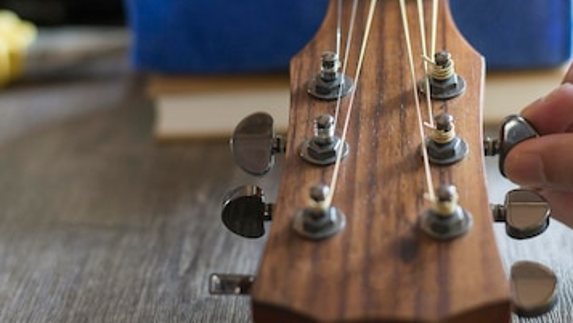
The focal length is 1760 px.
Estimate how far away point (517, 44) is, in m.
0.758
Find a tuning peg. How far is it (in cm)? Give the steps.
Position in the image: (256, 143)
Endpoints: (254, 174), (257, 113)
Size in the image = √((257 - 254)² + (174 - 113)²) = 61 px
Actual size ≈ 1.9 cm
Distance = focal length · actual size / size in the image = 1760 · 1.9 / 61 = 54.8 cm
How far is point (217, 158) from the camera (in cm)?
74.1
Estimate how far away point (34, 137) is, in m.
0.779
